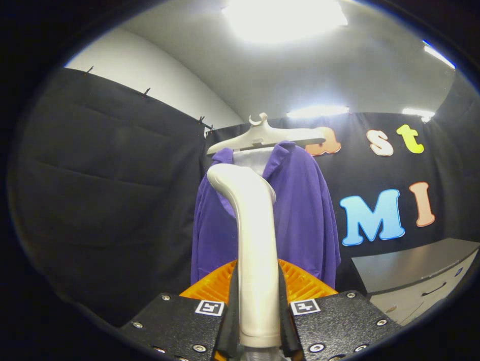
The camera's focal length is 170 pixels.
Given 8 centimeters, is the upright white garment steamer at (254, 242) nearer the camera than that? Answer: No
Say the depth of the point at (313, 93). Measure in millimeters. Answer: 2347 millimeters, roughly.
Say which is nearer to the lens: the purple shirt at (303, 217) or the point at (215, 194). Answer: The purple shirt at (303, 217) is closer to the camera.
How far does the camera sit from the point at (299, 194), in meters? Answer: 0.353 meters, roughly.
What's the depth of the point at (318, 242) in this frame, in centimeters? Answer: It's about 30.0 centimeters away.
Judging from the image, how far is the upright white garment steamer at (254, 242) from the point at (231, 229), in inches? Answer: Estimated: 11.2 inches.
